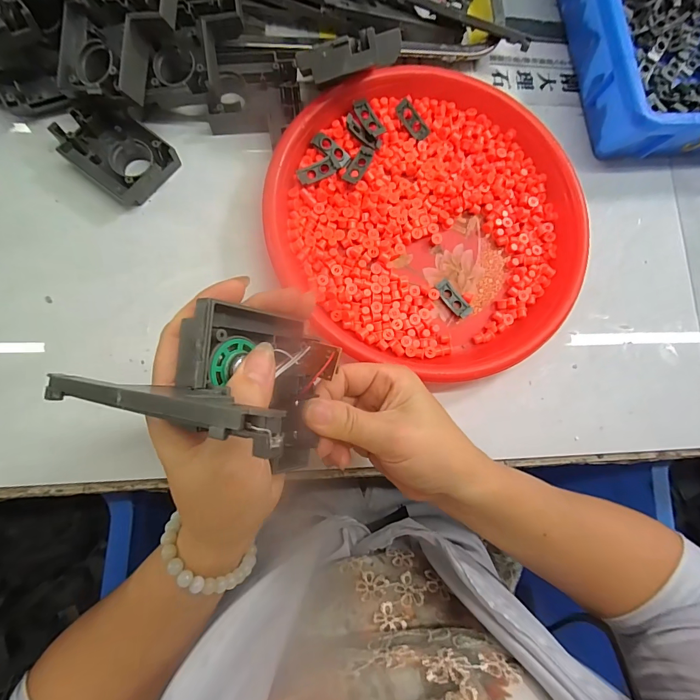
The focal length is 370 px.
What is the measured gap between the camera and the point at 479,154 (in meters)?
0.321

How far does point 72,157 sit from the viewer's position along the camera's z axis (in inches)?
10.86

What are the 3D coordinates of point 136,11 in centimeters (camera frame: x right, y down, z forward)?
(-15.1, -24.0, 26.3)

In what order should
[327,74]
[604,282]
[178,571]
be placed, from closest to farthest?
1. [178,571]
2. [327,74]
3. [604,282]

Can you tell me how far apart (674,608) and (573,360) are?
17.7 centimetres

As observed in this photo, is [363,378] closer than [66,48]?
Yes

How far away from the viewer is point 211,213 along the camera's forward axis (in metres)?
0.300

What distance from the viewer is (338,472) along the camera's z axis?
28.9cm

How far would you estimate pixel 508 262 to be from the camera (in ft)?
1.043

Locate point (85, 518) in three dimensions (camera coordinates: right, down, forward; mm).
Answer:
(-286, 182, 401)

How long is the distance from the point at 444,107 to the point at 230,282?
0.272m

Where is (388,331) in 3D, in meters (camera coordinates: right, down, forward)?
(0.030, -0.014, 0.292)

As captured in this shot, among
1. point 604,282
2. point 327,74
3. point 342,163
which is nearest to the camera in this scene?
point 327,74

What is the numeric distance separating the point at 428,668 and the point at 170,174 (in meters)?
0.374

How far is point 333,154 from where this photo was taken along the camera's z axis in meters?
0.295

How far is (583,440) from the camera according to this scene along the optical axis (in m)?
0.310

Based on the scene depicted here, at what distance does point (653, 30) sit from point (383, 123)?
304mm

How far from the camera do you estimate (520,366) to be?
309 mm

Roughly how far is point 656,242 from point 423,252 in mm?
226

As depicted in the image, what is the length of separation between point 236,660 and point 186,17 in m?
0.439

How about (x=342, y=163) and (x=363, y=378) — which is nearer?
(x=363, y=378)

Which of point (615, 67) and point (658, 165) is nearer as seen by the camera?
point (615, 67)

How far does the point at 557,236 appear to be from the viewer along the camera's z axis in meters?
0.317
